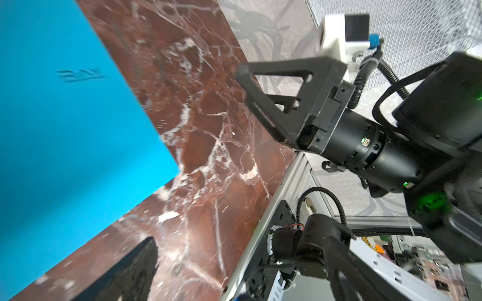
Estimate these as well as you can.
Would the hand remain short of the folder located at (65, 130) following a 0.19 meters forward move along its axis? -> no
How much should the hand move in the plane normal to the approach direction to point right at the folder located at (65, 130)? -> 7.4 inches to the left; 0.9 inches up
